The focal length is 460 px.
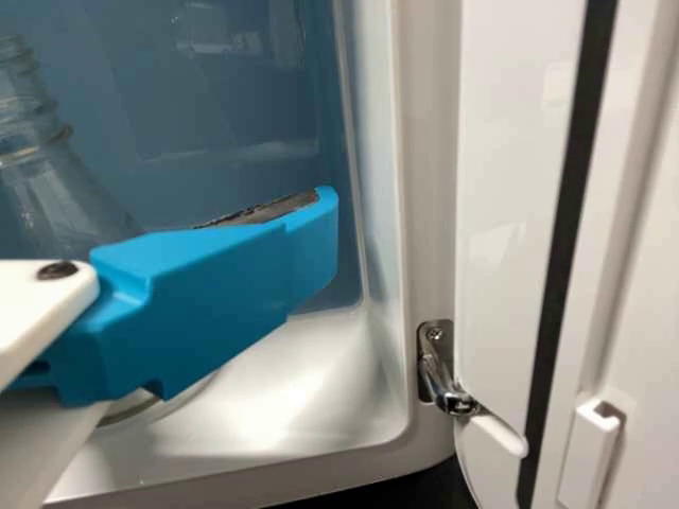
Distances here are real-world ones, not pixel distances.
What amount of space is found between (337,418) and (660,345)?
0.12 m

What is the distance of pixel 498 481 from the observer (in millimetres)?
140

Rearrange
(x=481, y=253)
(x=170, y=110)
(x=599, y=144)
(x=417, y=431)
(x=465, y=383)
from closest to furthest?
(x=599, y=144) → (x=481, y=253) → (x=465, y=383) → (x=417, y=431) → (x=170, y=110)

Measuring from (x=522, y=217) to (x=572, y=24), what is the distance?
0.04 metres

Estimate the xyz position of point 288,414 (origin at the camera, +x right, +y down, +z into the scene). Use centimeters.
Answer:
(-1.9, 6.3, 18.5)

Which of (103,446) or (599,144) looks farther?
(103,446)

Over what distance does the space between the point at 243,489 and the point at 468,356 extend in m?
0.10

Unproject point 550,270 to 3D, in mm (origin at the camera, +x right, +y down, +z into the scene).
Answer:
(45, 3, 98)

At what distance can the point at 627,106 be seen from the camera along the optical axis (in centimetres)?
7.6

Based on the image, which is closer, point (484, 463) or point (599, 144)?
point (599, 144)

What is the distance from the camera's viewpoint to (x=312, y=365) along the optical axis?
8.15 inches

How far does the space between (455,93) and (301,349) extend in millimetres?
143

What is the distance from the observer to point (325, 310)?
239mm

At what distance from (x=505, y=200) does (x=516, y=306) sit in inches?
1.01

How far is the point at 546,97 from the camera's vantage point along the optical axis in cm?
8.7

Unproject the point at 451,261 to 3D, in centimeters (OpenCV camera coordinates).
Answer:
(3.3, 0.2, 13.0)

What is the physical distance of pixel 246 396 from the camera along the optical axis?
196 mm

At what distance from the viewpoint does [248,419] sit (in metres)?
0.18

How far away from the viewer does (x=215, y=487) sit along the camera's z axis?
6.66 inches

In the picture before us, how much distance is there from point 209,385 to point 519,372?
137 millimetres

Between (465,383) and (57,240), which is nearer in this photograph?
(465,383)

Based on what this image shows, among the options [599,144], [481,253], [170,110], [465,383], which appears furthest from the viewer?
[170,110]

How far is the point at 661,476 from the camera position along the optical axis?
9.6cm
